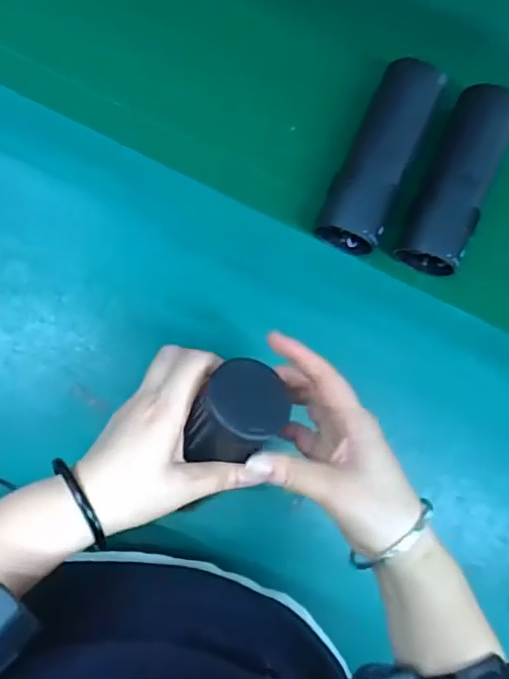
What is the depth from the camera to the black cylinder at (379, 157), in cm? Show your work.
Opposite edges: (419, 59), (339, 248)
Real size across the view: about 18.0 cm
Size in the image = sqrt((419 - 339)^2 + (248 - 59)^2) = 205 px
Focal length: about 580 px
Distance from the camera = focal length * real size / size in the image = 580 * 18.0 / 205 = 50.9 cm
